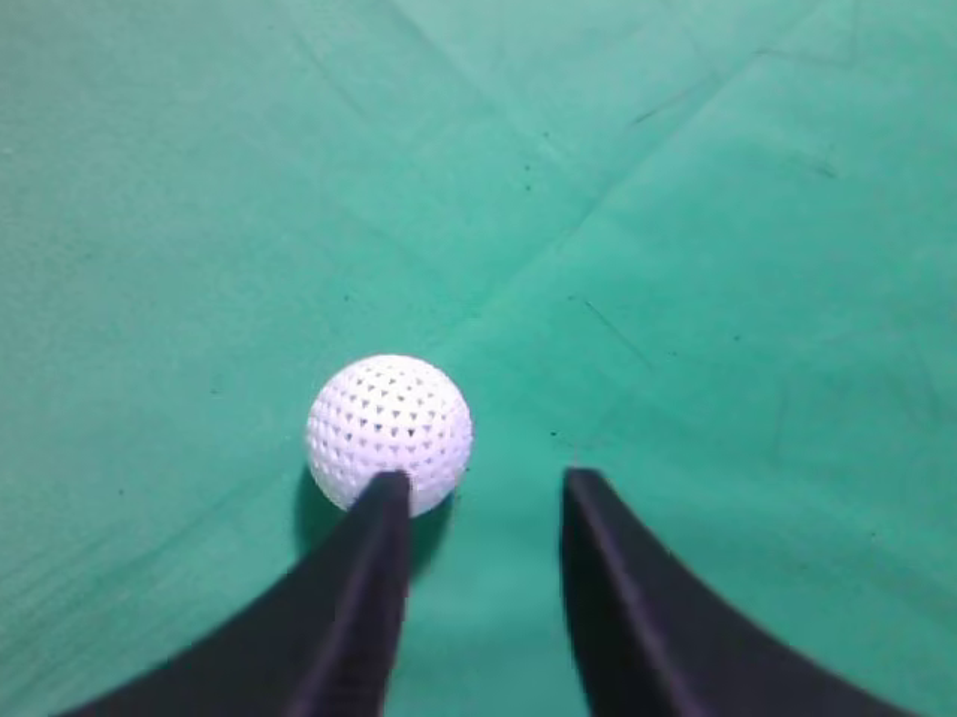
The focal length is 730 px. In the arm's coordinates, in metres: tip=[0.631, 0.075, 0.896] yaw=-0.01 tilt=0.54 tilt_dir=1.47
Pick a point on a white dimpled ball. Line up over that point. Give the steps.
White dimpled ball: at (391, 414)
Spot straight below the gripper: (469, 500)
Offset right in the picture ≈ -0.019 m
Offset up in the picture ≈ 0.021 m
Picture right, in the arm's axes = (cos(yaw), sin(yaw)) = (cos(-0.01), sin(-0.01)) = (1.000, -0.010)
Picture up, in the arm's axes = (-sin(yaw), cos(yaw)) = (0.010, 1.000)
Move = offset right * picture right + offset up * picture up = -0.019 * (1.000, -0.010) + 0.021 * (0.010, 1.000) = (-0.019, 0.021) m
New position = tip + move = (0.631, 0.075) + (-0.019, 0.021) = (0.612, 0.096) m
Distance to move = sqrt((-0.019)^2 + 0.021^2) = 0.028 m
Lined up before the move (within 0.02 m)? 0.028 >= 0.02, so no
